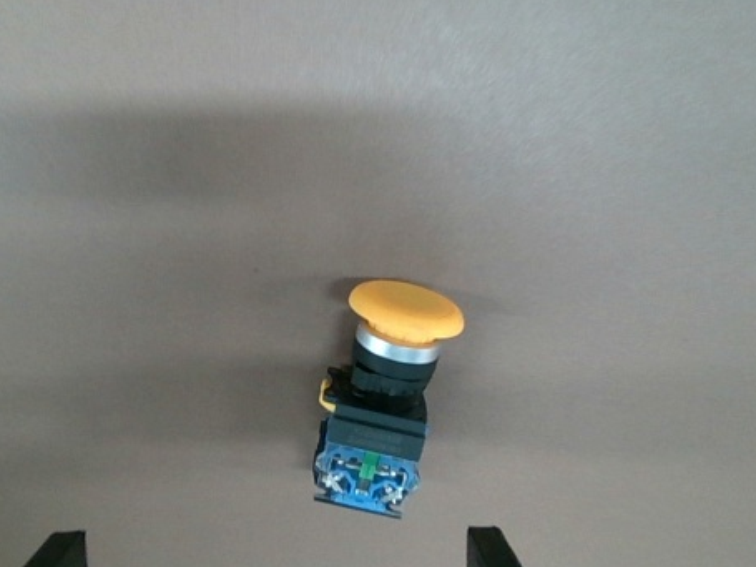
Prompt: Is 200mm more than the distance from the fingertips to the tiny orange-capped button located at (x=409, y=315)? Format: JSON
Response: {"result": true}

